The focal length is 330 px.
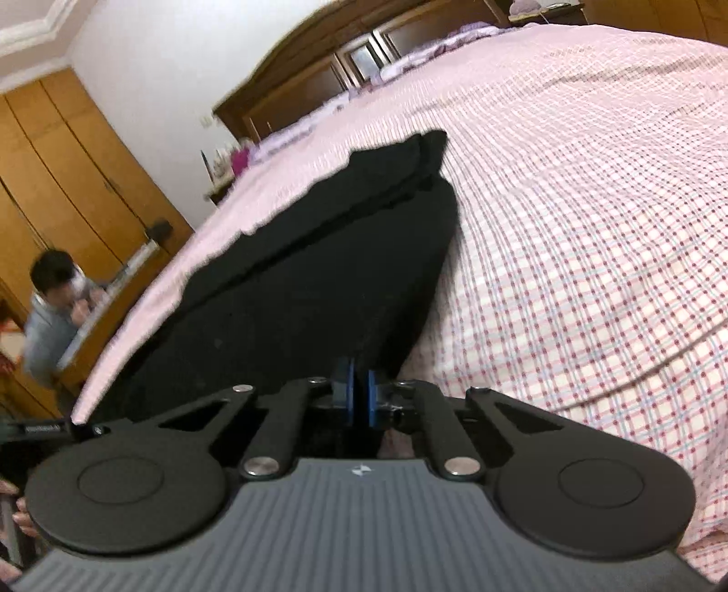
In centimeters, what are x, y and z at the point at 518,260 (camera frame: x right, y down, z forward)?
(9.2, -1.8, 18.8)

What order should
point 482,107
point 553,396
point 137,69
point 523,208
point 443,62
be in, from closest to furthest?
point 553,396 → point 523,208 → point 482,107 → point 443,62 → point 137,69

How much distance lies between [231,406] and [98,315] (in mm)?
1257

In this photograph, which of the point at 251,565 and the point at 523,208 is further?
the point at 523,208

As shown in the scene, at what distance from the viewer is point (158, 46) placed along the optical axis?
1791 millimetres

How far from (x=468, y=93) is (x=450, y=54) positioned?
0.96 metres

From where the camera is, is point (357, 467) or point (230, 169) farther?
point (230, 169)

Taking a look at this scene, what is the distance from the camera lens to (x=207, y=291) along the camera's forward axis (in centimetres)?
46.1

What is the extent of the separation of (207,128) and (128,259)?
119.8 centimetres

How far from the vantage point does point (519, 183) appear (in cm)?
24.3

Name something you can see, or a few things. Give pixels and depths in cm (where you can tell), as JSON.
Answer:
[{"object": "dark wooden headboard", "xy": [319, 87], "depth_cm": 193.3}, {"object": "person", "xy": [59, 310]}, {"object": "cardigan", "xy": [319, 292]}, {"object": "bedspread", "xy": [592, 228], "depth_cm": 16.8}]

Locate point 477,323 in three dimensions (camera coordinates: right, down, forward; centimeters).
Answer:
(6.2, 1.8, 17.8)

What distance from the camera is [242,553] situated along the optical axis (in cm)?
3.5

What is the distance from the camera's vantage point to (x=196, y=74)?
197.9 centimetres

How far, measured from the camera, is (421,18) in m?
1.59

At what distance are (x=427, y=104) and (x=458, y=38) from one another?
119.6 centimetres

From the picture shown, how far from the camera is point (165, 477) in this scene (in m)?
0.05

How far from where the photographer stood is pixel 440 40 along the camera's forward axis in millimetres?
1485
